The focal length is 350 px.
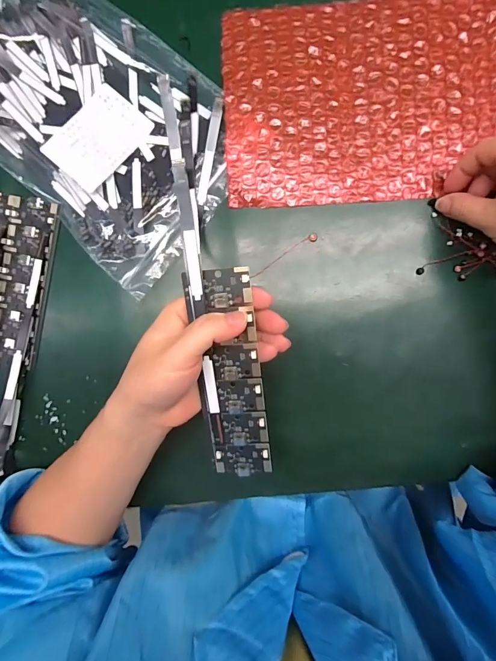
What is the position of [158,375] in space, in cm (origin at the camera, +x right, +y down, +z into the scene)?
(-4.8, 2.4, 19.1)

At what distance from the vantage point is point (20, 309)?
28.2 centimetres

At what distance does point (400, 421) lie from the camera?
0.257 metres

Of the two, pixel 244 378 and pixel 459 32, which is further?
pixel 459 32

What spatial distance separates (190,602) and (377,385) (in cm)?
18.0

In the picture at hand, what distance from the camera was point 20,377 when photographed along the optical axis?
11.03 inches

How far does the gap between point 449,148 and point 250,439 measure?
24.0 centimetres

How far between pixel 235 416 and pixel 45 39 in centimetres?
31.2

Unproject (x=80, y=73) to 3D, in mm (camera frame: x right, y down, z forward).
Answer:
(-126, -194, 267)

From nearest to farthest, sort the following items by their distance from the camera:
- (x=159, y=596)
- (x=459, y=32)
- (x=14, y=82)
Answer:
1. (x=159, y=596)
2. (x=459, y=32)
3. (x=14, y=82)

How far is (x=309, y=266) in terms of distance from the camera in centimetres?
25.8

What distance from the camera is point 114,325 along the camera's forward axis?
29.4 centimetres

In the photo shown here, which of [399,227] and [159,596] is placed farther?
[399,227]

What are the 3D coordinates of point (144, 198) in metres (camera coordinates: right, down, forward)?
(-0.077, -0.098, 0.262)

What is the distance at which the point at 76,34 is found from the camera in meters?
0.265

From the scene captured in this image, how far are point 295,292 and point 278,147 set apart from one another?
10.3 cm

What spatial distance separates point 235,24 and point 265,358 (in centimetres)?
24.3

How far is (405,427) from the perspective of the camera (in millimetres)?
257

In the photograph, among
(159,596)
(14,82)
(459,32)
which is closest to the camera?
(159,596)

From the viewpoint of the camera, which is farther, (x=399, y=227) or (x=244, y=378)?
(x=399, y=227)

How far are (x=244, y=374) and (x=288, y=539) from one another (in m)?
0.151

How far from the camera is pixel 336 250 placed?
0.839 ft

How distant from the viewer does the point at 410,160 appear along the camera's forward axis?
0.815 feet
